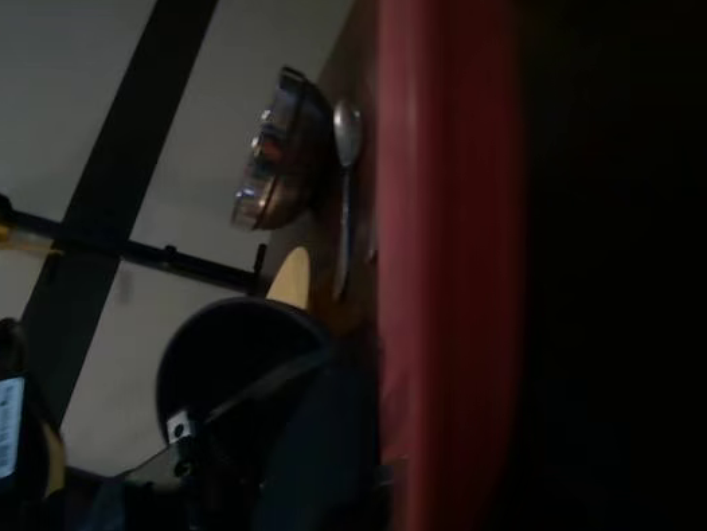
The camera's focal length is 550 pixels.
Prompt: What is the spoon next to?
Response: The spoon is next to a shiny metal bowl.

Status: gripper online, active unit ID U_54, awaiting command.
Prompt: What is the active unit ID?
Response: U_54

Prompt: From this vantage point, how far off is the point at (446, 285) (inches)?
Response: 3.4 inches

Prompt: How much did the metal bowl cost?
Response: I can't tell the bowl's price from the photo.

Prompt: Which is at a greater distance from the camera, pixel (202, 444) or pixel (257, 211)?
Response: pixel (257, 211)

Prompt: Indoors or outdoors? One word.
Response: Indoors

